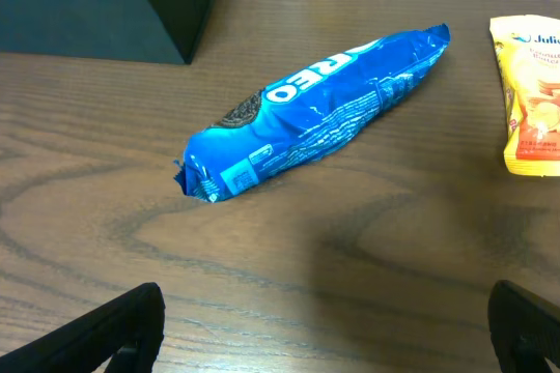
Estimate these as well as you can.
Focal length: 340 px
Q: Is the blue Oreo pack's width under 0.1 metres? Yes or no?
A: Yes
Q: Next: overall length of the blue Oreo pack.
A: 0.172 metres
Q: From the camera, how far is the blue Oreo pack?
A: 0.193 metres
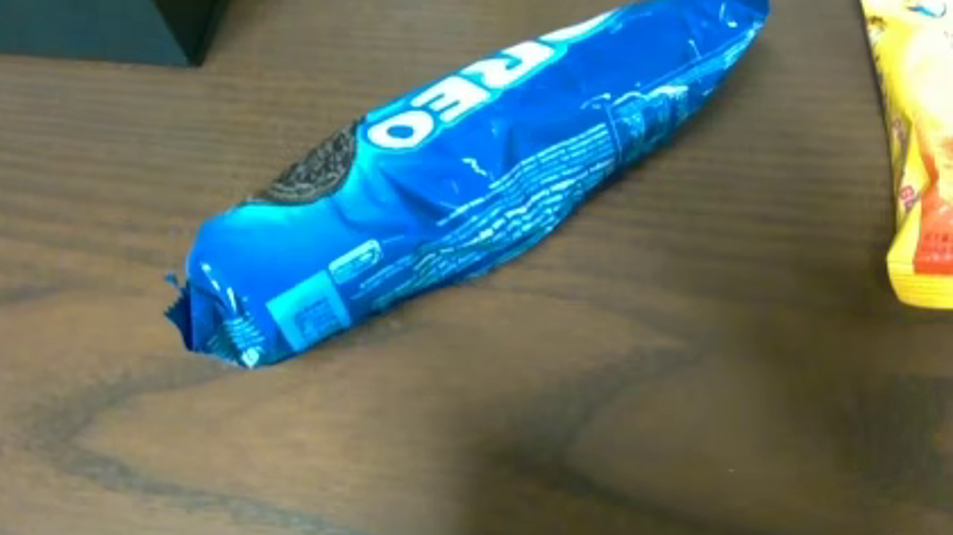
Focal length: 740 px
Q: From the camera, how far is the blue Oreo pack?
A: 0.192 metres
